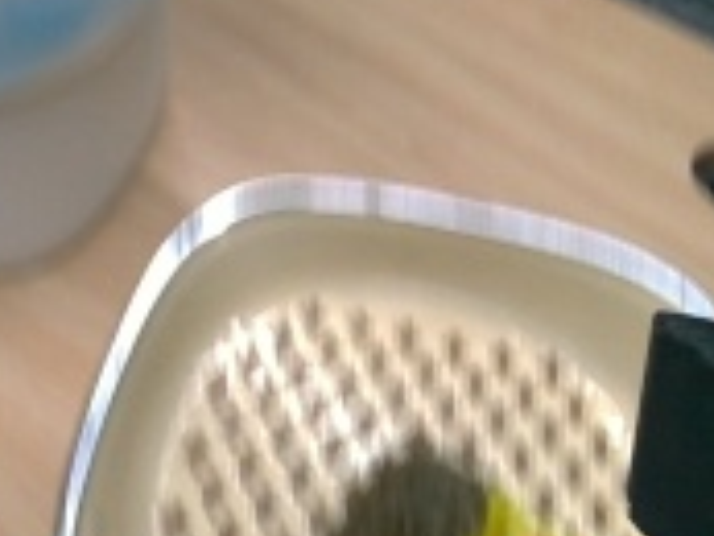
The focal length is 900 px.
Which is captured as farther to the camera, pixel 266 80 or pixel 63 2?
pixel 266 80

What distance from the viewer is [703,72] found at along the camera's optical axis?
0.51 m

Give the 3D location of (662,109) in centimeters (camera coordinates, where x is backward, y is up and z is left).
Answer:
(-48.4, 8.0, -15.1)

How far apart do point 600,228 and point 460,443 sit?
22.6cm

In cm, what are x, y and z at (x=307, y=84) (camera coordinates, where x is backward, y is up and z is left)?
(-45.9, 9.3, 2.7)

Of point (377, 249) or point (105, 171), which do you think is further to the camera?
point (105, 171)

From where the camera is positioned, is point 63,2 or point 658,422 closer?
point 658,422

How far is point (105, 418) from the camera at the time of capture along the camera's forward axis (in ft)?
0.65

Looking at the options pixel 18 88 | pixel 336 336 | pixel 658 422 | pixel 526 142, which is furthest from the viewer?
pixel 526 142

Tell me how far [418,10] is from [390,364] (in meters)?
0.33

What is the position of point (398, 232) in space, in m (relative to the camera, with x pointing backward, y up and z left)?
(-0.237, 0.009, -0.010)

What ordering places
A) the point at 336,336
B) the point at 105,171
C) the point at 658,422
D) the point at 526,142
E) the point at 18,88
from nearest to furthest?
the point at 658,422 < the point at 336,336 < the point at 18,88 < the point at 105,171 < the point at 526,142

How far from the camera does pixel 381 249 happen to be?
9.43 inches

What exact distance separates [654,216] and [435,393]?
24.0cm

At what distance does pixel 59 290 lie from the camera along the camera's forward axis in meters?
0.36

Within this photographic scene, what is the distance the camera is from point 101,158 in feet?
1.20

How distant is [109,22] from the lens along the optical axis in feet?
0.99

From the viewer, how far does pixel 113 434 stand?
0.654 ft

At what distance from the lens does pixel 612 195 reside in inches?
17.28

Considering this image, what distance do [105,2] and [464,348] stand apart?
162mm

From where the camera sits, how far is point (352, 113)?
450 millimetres

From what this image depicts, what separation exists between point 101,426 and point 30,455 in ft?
0.43

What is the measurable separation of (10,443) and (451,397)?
173 mm
